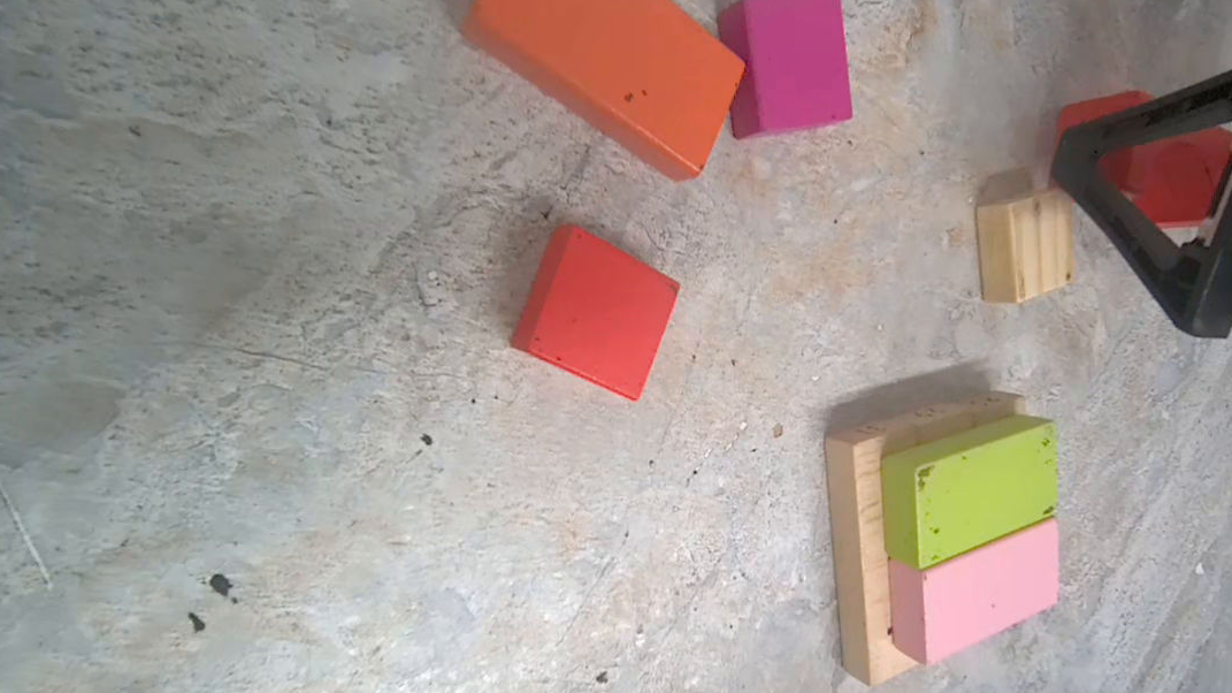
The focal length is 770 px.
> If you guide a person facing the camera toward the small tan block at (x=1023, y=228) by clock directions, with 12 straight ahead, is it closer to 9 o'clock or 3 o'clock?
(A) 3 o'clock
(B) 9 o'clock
(B) 9 o'clock
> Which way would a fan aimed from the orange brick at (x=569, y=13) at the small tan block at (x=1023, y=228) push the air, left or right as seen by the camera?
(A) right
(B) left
(A) right
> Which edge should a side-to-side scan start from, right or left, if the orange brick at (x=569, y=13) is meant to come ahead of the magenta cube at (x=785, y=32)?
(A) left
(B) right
(A) left
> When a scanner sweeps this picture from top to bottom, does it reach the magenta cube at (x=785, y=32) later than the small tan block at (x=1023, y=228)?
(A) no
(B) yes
(A) no
